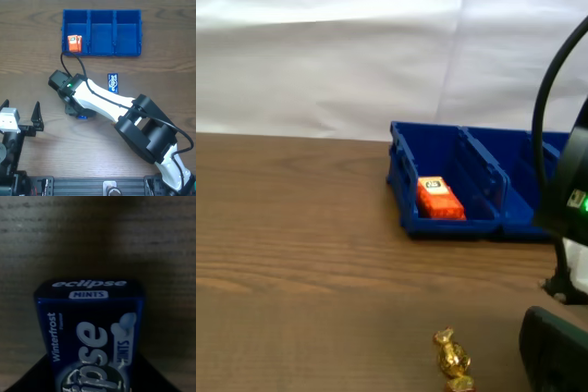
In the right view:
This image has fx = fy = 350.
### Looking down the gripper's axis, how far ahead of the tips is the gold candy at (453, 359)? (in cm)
about 11.5 cm

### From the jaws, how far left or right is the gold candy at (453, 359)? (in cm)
right: 7.5 cm

